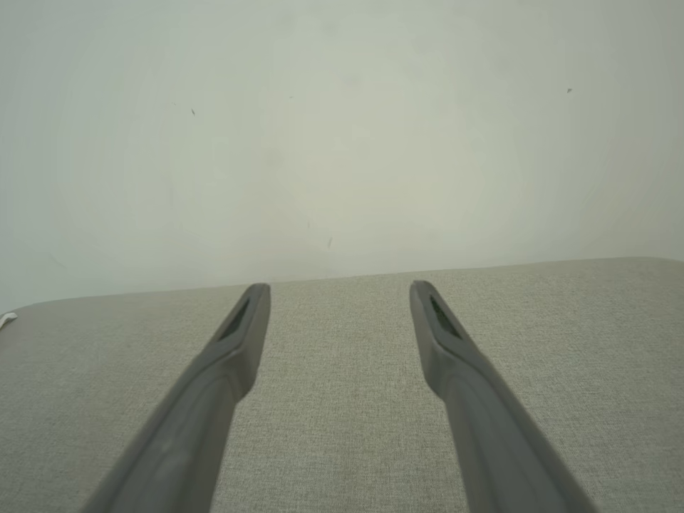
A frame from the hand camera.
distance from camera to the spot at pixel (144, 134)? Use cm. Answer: 62.4
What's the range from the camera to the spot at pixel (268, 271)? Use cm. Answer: 68.1
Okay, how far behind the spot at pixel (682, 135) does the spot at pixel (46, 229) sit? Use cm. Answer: 22.1
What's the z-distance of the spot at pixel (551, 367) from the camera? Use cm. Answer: 26.3
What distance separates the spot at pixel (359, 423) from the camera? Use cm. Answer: 24.3
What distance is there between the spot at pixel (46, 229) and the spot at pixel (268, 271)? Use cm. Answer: 47.3
